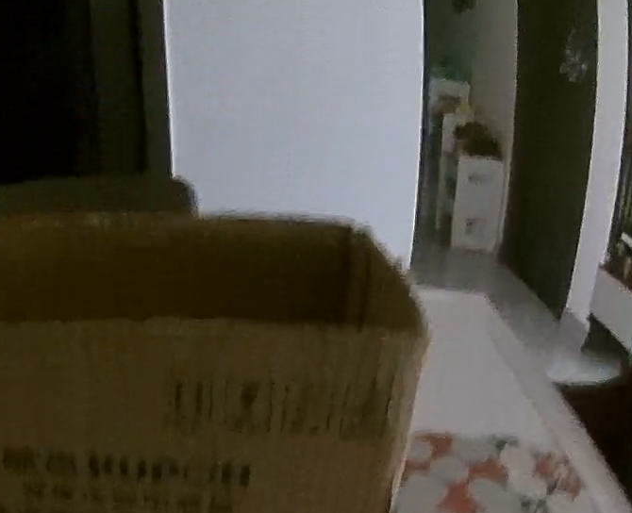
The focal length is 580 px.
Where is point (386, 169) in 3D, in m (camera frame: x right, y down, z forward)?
(0.179, -0.219, 1.433)

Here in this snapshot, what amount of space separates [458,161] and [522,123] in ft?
1.562

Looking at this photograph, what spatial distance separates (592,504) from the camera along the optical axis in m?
0.345

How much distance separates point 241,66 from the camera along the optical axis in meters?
1.323

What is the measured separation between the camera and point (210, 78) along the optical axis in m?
1.325

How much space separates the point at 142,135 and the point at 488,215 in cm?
257.2

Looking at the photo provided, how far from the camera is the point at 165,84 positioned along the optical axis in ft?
4.316

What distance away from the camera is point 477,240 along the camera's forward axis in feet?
11.766

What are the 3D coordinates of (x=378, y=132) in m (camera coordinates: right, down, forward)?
(0.162, -0.306, 1.404)

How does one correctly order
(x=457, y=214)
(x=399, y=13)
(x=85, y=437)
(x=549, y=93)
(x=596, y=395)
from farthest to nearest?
(x=457, y=214) > (x=549, y=93) > (x=399, y=13) > (x=596, y=395) > (x=85, y=437)

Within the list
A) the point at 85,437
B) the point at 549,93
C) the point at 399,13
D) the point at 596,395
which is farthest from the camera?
the point at 549,93

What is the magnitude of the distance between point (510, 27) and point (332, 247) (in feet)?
11.700

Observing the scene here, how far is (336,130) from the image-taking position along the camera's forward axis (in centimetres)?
139.2

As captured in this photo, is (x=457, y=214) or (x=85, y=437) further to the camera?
(x=457, y=214)

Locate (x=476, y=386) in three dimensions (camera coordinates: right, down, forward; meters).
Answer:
(0.141, 0.102, 0.482)

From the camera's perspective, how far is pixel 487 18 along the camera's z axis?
3618 mm

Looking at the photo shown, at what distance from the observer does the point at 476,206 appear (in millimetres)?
3532

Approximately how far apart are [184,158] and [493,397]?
1.075 metres

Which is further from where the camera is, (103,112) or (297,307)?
(103,112)

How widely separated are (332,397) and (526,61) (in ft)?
11.439

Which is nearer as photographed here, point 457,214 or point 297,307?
point 297,307

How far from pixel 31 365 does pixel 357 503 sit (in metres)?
0.138

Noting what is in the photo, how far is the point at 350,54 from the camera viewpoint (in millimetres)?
1340
